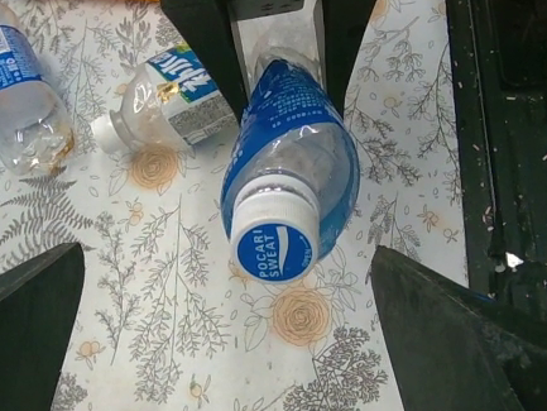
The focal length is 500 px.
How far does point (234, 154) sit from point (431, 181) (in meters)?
0.205

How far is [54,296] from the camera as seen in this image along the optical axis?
12.2 centimetres

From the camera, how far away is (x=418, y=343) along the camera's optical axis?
0.116 m

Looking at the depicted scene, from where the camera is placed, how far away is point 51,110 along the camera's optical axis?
1.306 ft

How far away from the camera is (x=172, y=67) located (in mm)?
355

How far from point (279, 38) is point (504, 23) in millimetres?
204

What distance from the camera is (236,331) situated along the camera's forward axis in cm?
34.7

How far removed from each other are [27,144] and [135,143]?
86 millimetres

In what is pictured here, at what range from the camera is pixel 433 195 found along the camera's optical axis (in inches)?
13.88

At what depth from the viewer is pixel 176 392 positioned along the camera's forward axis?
1.119ft

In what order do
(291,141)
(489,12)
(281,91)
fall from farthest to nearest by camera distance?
(489,12), (281,91), (291,141)

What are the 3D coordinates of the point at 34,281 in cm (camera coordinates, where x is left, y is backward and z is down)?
(5.5, -11.0, 1.7)

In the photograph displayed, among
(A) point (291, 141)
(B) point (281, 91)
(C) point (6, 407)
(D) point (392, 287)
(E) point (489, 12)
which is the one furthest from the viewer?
(E) point (489, 12)

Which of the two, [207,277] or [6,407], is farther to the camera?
[207,277]

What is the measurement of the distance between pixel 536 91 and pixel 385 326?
295 mm

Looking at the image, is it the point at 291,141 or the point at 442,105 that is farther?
the point at 442,105

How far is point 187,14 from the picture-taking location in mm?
191

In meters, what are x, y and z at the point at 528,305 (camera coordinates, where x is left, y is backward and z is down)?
(-0.159, -0.323, 0.062)

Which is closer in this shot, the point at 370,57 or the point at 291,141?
the point at 291,141

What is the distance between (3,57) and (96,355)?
0.267 m

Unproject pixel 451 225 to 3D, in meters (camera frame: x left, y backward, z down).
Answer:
(-0.119, -0.344, 0.013)

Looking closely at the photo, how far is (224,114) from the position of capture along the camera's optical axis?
36.7cm

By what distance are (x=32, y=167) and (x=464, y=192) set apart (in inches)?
13.19
